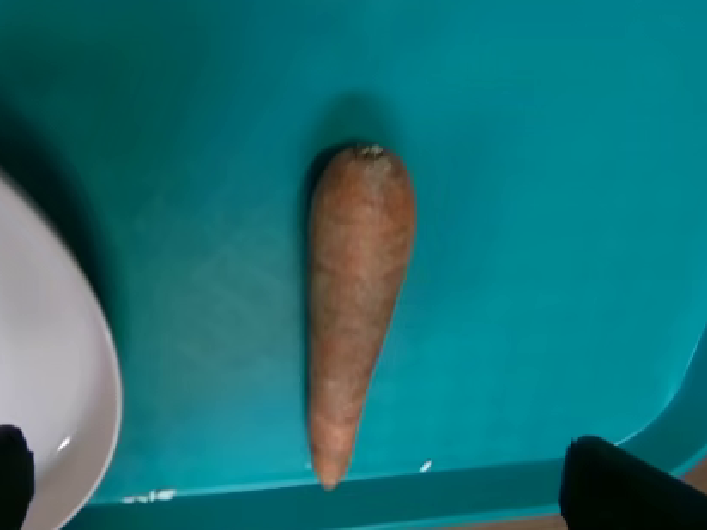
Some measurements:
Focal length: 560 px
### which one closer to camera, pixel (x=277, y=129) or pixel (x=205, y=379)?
Pixel (x=277, y=129)

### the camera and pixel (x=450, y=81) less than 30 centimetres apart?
Yep

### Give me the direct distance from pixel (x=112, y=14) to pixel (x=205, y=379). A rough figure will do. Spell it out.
Twelve centimetres

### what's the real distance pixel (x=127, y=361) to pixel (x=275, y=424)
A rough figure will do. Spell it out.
Six centimetres

